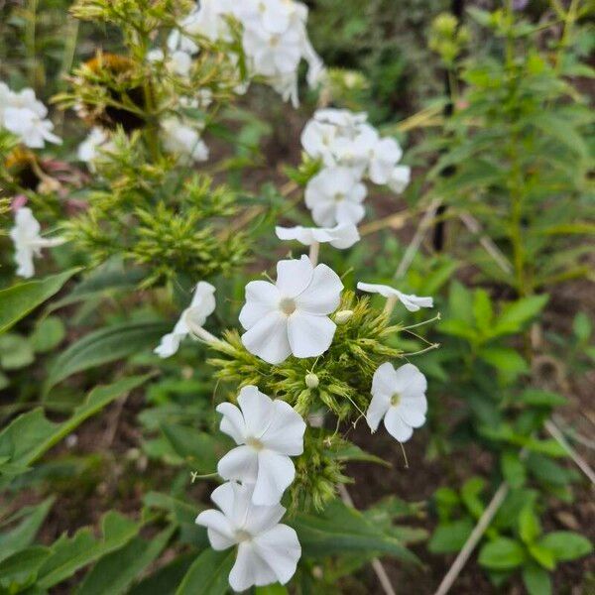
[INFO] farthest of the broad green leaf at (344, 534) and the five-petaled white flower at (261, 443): The broad green leaf.
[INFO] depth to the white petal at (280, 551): 231 millimetres.
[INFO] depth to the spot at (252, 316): 231 millimetres.
